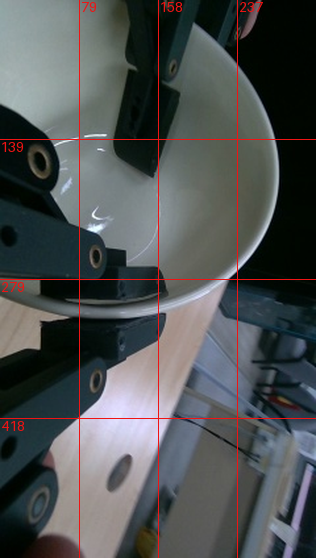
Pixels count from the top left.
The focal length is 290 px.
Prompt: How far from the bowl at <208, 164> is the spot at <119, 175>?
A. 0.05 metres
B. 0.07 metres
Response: A.

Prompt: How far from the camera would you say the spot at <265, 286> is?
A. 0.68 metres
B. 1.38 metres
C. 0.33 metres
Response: B.

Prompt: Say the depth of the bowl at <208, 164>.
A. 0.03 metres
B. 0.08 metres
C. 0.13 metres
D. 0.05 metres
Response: C.

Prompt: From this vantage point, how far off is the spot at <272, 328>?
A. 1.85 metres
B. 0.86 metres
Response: A.

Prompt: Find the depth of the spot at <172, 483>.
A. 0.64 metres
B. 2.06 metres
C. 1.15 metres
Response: B.

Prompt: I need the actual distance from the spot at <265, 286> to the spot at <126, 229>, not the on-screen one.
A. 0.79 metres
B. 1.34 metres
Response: B.

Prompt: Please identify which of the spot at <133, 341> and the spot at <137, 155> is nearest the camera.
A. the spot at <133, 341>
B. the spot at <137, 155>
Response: A.

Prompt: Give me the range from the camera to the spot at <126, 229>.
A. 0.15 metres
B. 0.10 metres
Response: A.

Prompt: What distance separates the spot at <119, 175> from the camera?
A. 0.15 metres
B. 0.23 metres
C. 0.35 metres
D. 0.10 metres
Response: A.

